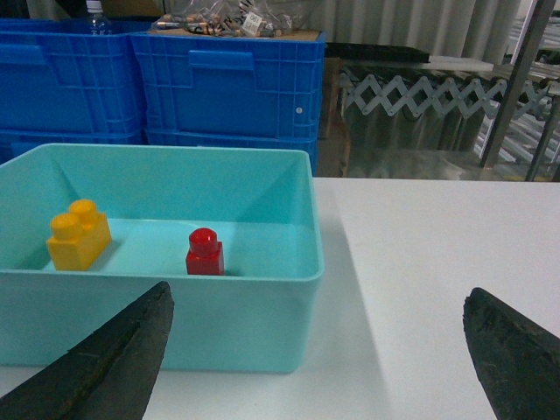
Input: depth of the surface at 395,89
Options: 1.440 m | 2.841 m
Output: 1.440 m
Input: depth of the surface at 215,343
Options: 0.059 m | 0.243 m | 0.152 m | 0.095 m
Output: 0.243 m
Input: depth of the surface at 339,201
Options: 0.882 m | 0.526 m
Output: 0.526 m
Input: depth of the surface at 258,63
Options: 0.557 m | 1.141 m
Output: 0.557 m
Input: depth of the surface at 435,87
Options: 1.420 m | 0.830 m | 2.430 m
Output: 1.420 m
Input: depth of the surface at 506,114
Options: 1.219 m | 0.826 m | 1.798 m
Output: 1.219 m
